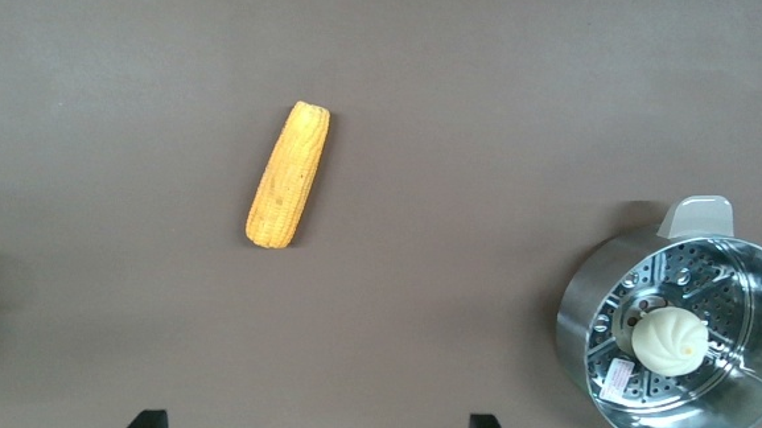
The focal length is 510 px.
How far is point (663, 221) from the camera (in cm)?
52.2
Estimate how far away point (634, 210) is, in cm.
57.6
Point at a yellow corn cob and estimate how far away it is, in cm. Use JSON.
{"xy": [293, 161], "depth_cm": 51.3}
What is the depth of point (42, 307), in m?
0.580
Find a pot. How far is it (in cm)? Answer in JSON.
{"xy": [687, 264], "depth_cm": 58.6}
